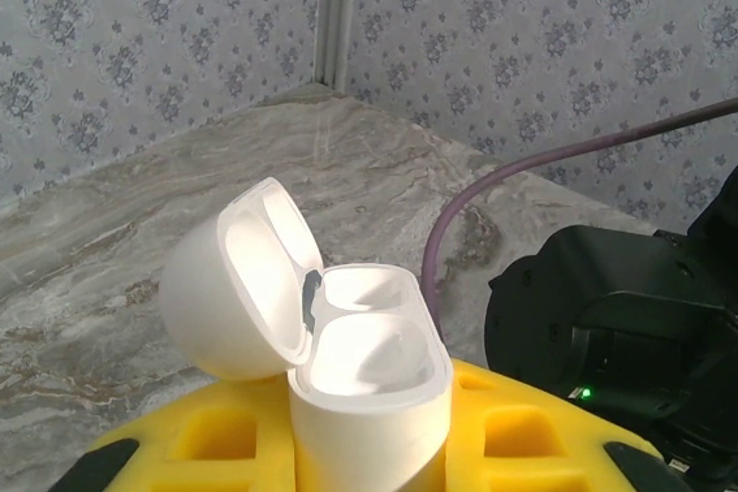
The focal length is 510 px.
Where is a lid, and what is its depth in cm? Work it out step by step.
Location: (241, 277)
Edge pixels: (202, 224), (296, 365)
Span in the image = sqrt((296 - 202)**2 + (365 - 224)**2) = 169 px
Real span ~ 2.0 cm
Depth = focal length * real span / span in the image = 510 * 2.0 / 169 = 6.0 cm
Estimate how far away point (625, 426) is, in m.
0.211
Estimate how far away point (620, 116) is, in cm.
66.5
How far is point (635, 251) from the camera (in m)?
0.193
